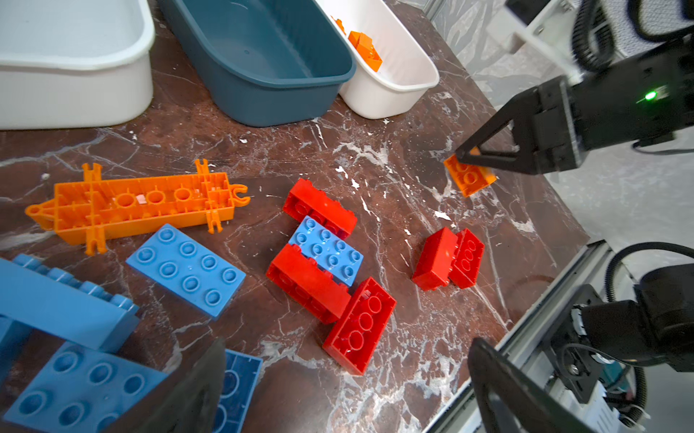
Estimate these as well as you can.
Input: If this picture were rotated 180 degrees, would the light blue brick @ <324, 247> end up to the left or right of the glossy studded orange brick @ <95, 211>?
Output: Left
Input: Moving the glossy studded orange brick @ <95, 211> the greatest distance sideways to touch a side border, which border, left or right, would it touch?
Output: Right
